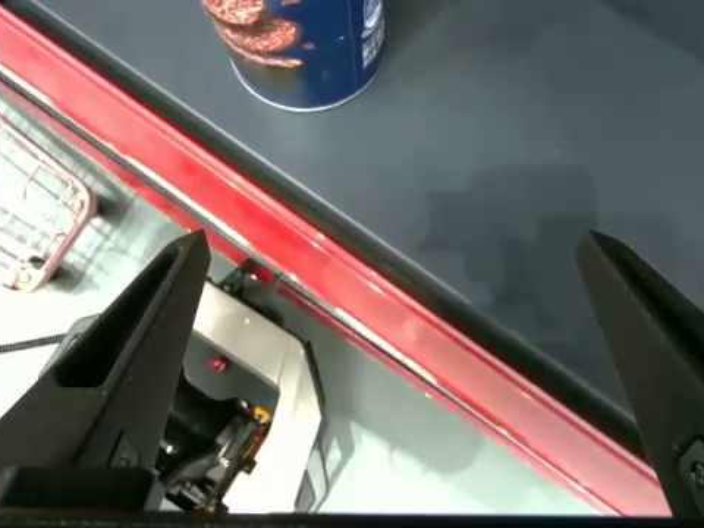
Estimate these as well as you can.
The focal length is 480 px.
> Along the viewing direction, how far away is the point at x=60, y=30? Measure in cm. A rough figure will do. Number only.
22
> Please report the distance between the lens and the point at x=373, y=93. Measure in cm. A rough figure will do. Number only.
20
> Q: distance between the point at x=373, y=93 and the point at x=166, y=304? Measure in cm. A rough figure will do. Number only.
14
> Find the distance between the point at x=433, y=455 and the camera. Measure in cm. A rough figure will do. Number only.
104
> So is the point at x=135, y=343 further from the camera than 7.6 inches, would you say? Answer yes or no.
No.
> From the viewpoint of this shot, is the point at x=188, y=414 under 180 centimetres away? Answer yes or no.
Yes.
